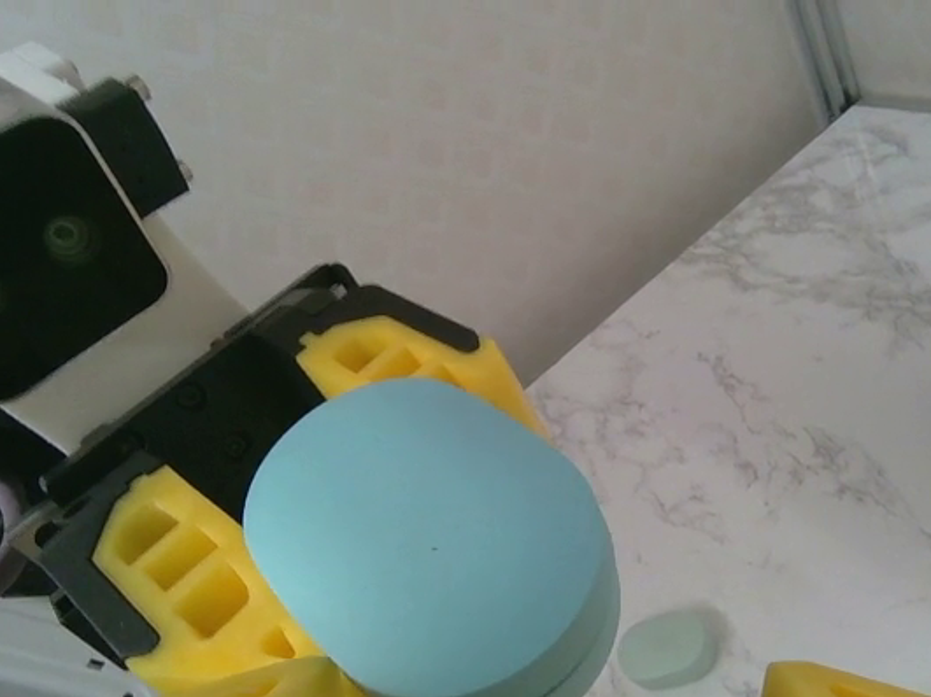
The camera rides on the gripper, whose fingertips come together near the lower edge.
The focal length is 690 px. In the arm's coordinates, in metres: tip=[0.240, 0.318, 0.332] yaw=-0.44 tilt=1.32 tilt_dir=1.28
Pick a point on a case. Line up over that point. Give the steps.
Case: pixel (430, 552)
Spot straight below the gripper: (553, 688)
Gap right in the image: about -0.004 m
Gap up in the image: about 0.008 m
Image right, in the arm's axes = (cos(yaw), sin(yaw)) = (cos(-0.44), sin(-0.44)) = (0.905, -0.426)
Image up, in the arm's axes = (-sin(yaw), cos(yaw)) = (0.426, 0.905)
Move = gap right * image right + gap up * image up = -0.004 * (0.905, -0.426) + 0.008 * (0.426, 0.905) = (0.000, 0.009) m
New position = tip + move = (0.240, 0.318) + (0.000, 0.009) = (0.240, 0.327) m
Length of the move = sqrt(0.000^2 + 0.009^2) = 0.009 m
Lined up before moving (within 0.02 m)? 0.009 < 0.02, so yes
